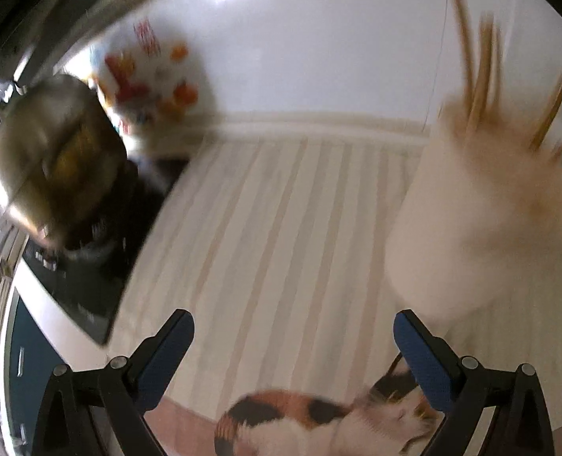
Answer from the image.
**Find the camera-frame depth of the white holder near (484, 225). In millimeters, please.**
102 millimeters

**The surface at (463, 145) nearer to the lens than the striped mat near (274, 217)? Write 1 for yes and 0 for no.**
1

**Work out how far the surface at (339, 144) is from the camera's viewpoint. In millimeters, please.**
407 millimeters

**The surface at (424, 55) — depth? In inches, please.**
8.9 inches

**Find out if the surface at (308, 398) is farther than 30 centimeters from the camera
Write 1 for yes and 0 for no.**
0

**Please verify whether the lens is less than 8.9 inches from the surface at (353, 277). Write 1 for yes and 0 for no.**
0

